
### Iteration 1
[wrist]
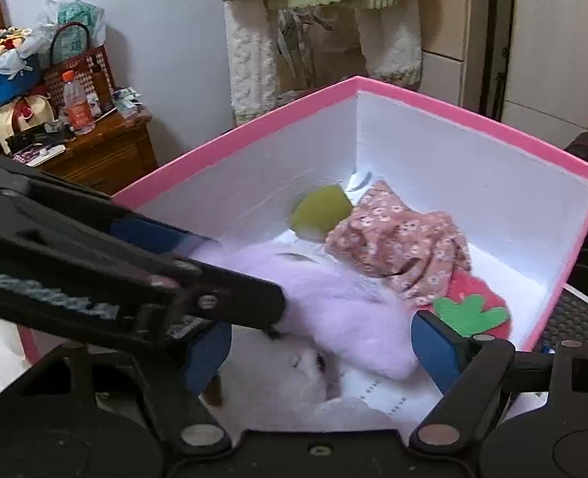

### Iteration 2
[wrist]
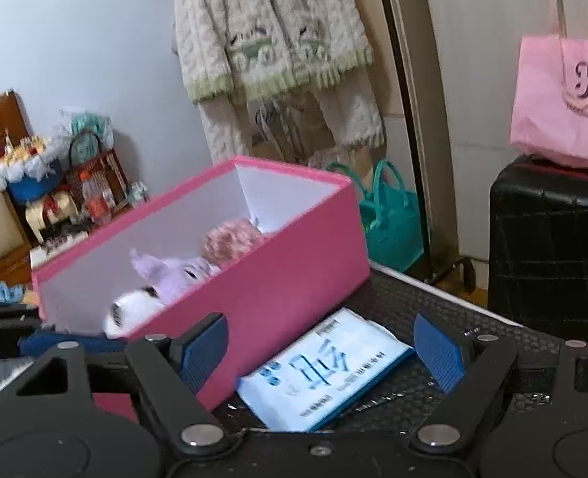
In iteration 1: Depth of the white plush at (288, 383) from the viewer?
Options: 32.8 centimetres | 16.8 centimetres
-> 16.8 centimetres
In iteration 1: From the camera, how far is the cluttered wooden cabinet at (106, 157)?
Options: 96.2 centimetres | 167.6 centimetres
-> 96.2 centimetres
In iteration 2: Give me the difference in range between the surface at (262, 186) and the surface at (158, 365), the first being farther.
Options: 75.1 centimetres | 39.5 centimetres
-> 39.5 centimetres
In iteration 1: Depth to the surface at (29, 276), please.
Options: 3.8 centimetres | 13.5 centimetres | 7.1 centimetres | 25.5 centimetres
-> 7.1 centimetres
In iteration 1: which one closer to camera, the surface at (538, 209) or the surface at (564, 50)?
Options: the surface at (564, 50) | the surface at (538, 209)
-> the surface at (538, 209)
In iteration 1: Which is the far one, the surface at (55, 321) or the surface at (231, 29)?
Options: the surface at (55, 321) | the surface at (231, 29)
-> the surface at (231, 29)
